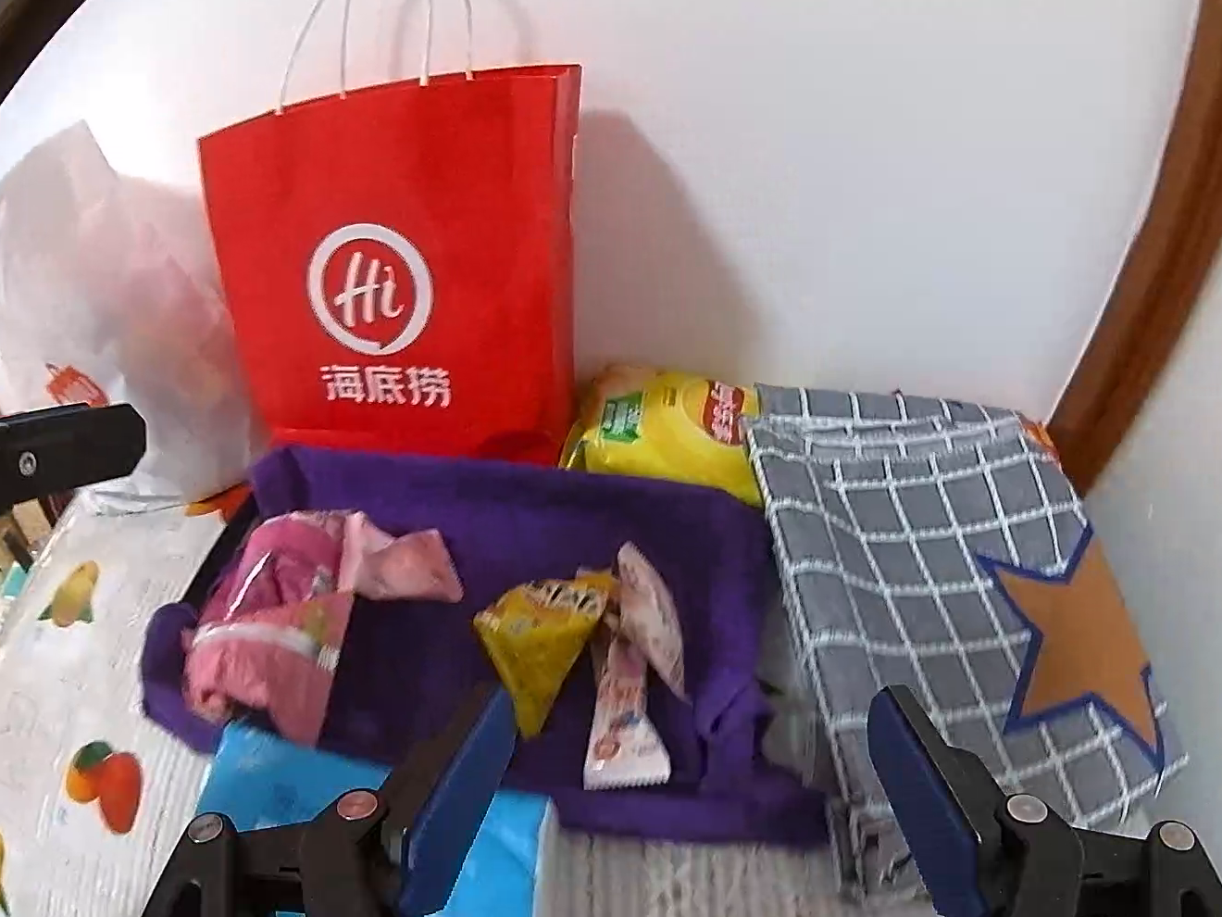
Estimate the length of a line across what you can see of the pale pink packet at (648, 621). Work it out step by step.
Actual size ≈ 3.0 cm
Endpoints: (620, 624), (679, 619)
Size in pixels = √((679 - 620)² + (624 - 619)²) = 59 px
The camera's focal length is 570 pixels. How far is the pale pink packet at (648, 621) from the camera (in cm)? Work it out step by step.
Depth = focal length × actual size / size in pixels = 570 × 3.0 / 59 = 29.0 cm
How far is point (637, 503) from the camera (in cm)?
35.7
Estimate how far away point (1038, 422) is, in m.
0.49
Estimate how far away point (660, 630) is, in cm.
27.8
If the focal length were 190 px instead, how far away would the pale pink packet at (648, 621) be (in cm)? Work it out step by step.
Depth = focal length × actual size / size in pixels = 190 × 3.0 / 59 = 9.7 cm
